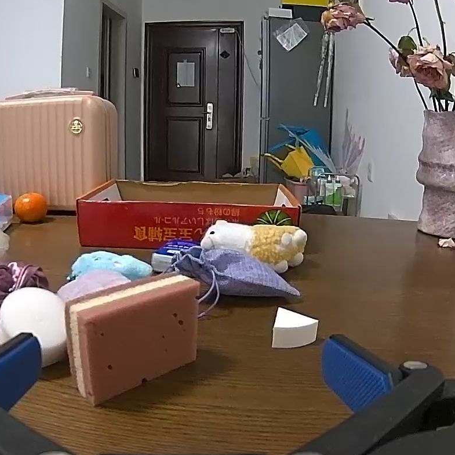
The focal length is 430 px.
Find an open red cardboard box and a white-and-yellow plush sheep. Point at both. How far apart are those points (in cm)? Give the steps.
Open red cardboard box: at (188, 221), depth ≈ 61.8 cm
White-and-yellow plush sheep: at (255, 241), depth ≈ 51.7 cm
Gap across the image ≈ 8.4 cm
Depth gap = 61.8 - 51.7 = 10.1 cm
Straight-line distance = √(gap across the image² + depth gap²) = √(8.4² + 10.1²) = 13.1 cm
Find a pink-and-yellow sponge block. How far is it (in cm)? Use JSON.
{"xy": [136, 337], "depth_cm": 29.2}
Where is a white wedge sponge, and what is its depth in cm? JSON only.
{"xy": [292, 328], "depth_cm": 35.7}
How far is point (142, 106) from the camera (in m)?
5.09
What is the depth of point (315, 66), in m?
3.06
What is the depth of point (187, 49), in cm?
486.5
